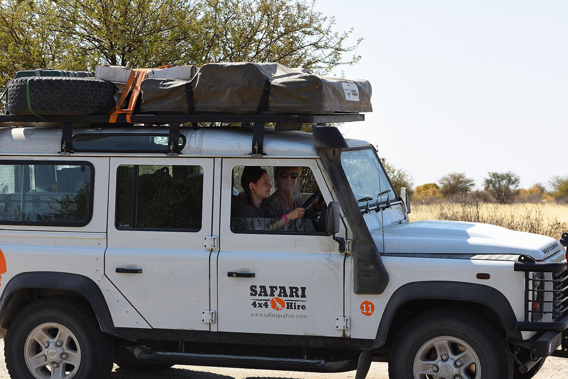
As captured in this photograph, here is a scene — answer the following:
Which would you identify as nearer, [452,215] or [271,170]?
[271,170]

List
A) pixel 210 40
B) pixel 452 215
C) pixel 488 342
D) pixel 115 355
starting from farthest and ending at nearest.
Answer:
1. pixel 452 215
2. pixel 210 40
3. pixel 115 355
4. pixel 488 342

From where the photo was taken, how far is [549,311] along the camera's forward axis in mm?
5456

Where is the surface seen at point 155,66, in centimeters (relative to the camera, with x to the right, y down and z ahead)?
(-234, -224, 1470)

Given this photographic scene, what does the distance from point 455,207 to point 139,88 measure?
19261mm

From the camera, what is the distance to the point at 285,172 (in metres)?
6.03

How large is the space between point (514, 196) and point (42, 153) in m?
35.8

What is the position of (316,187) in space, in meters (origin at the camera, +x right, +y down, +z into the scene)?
(0.24, -0.01, 5.96)

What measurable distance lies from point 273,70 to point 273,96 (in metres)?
0.39

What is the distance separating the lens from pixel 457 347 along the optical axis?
569cm

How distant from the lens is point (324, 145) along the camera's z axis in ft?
18.7

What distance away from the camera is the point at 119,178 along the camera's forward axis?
20.4ft

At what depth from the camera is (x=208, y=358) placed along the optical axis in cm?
603

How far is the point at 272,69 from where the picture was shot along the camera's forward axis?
614 cm

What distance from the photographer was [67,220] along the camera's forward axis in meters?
6.31

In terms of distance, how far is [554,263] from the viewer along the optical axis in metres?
5.41

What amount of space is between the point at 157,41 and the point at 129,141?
8.75m

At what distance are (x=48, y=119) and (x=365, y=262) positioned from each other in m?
2.75

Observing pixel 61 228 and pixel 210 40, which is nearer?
pixel 61 228

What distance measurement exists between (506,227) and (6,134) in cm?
1259

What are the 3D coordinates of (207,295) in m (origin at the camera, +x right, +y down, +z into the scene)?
(-0.57, 0.79, 5.99)

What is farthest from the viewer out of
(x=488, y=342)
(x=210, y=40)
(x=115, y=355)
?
(x=210, y=40)
